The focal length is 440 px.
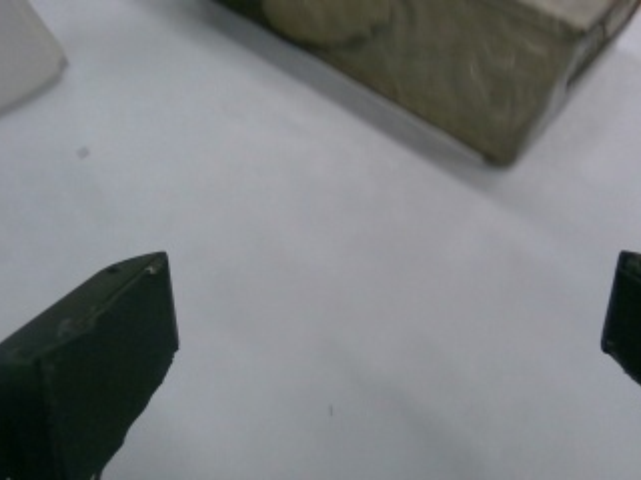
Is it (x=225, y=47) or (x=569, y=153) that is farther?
(x=225, y=47)

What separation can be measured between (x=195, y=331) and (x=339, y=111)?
0.458 ft

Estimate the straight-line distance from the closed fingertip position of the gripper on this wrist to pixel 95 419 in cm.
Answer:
7.0

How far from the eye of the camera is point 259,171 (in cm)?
22.2

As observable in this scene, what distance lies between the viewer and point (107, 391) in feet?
0.222

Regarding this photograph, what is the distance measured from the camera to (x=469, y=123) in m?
0.211

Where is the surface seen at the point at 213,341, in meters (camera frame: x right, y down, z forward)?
(-0.043, 0.041, 0.178)

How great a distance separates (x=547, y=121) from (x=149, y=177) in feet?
0.665

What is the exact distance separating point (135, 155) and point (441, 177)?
0.157m

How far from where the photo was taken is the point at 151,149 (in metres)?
0.231

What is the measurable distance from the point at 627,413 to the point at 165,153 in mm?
237

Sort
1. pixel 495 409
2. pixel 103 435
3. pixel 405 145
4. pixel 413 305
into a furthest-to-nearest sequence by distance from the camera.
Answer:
pixel 405 145 → pixel 413 305 → pixel 495 409 → pixel 103 435

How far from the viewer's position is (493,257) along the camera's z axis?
19.3 cm

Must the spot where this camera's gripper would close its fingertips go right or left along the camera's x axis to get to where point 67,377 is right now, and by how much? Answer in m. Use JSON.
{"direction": "left", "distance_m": 0.050}

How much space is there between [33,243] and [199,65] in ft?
0.443

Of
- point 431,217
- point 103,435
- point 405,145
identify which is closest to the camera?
point 103,435

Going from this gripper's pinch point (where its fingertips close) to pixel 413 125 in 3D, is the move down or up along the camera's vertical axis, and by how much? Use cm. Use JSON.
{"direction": "up", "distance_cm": 6.9}

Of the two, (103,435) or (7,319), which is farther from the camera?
(7,319)

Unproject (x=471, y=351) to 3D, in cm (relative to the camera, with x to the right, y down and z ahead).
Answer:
(6.1, 4.5, 17.2)

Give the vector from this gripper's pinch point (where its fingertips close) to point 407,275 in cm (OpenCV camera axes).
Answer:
(2.2, 0.9, 7.8)

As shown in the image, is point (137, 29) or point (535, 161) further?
point (137, 29)

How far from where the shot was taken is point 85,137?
0.237 meters

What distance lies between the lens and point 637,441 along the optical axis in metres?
0.152

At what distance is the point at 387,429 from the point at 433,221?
0.312ft

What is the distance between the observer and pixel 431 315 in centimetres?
18.0

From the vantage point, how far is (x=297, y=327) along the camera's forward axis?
7.07 inches

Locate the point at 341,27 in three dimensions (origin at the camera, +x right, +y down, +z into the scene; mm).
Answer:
(11, -112, 227)
